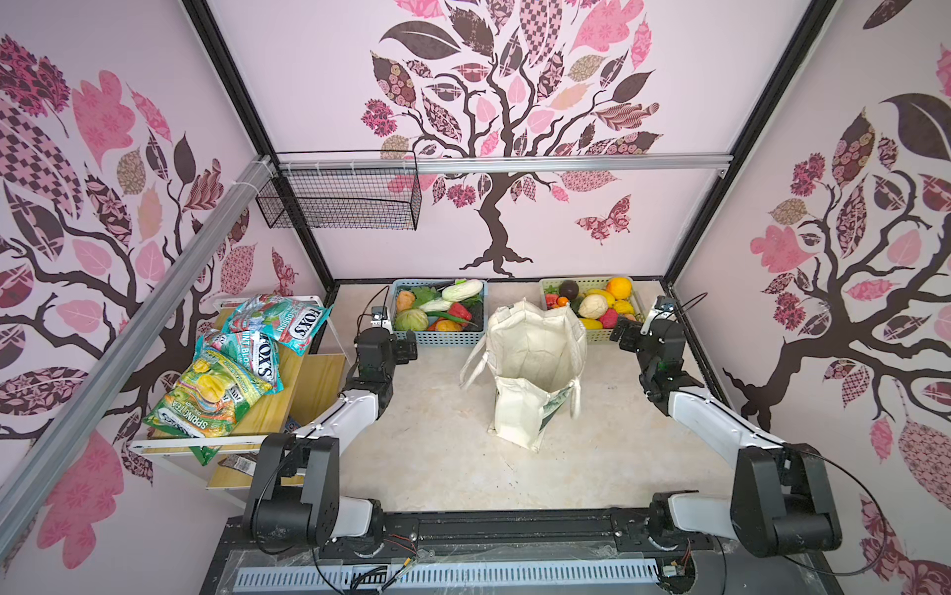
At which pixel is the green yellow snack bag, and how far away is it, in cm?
(216, 387), 55.0 cm
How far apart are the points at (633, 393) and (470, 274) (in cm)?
64.1
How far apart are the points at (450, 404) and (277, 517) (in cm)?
55.1
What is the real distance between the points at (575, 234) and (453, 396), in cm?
63.6
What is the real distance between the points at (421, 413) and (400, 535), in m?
0.274
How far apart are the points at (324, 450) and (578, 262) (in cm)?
100.5
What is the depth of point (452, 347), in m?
1.052
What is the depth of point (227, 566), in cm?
72.3
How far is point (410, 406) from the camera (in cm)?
94.9
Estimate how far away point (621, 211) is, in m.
1.104
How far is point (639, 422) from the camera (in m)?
0.923
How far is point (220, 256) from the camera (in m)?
0.764
